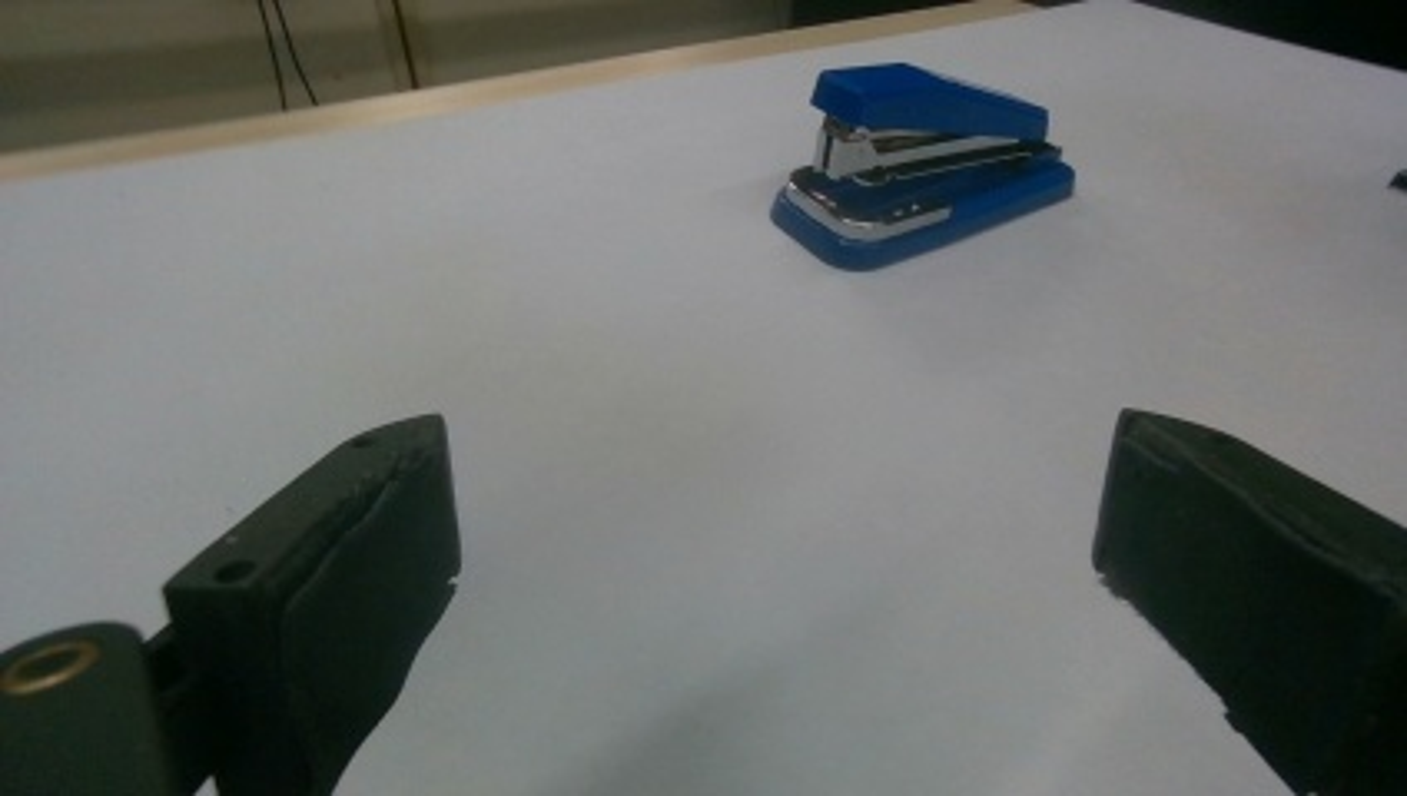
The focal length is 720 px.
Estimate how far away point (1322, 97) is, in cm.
42.0
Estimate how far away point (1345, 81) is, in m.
0.44
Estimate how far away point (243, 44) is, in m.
1.13
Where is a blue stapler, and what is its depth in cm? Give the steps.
Pixel: (940, 160)
Edge pixels: (905, 256), (957, 81)
Apparent size = √((957 - 905)² + (256 - 81)²) = 183 px
Actual size ≈ 6.6 cm
Depth = focal length × actual size / apparent size = 720 × 6.6 / 183 = 26.0 cm
